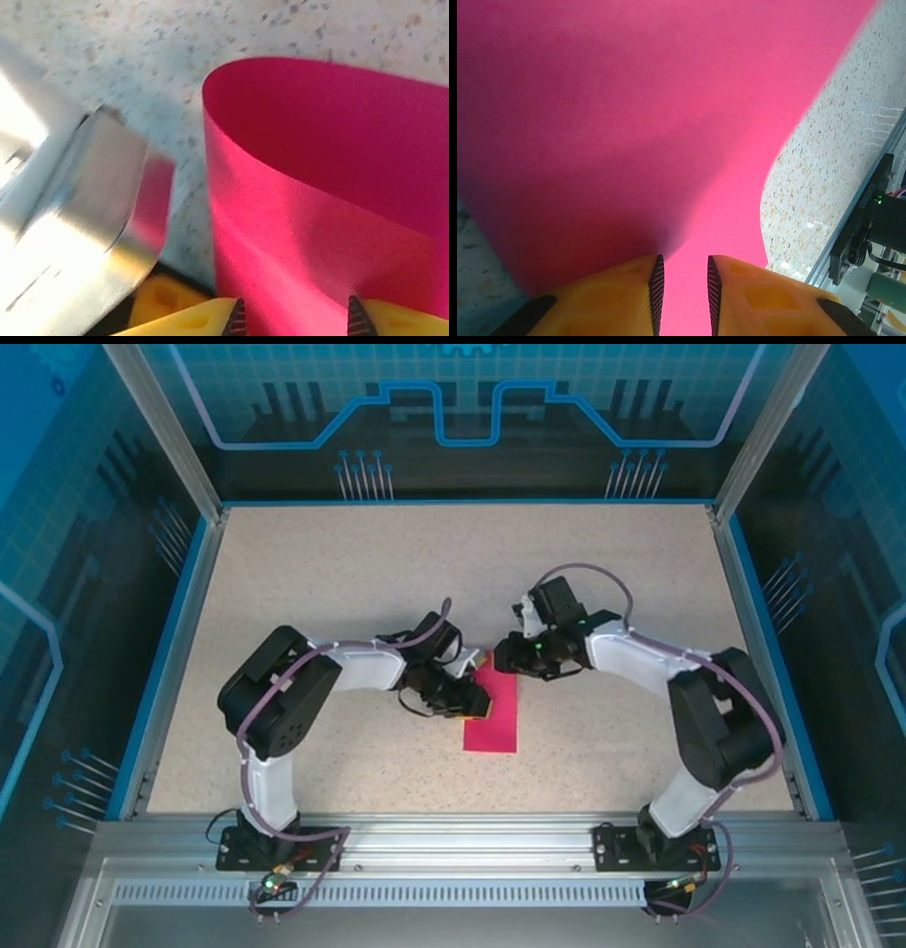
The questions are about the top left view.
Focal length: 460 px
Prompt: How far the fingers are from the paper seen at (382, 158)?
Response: about 58 millimeters

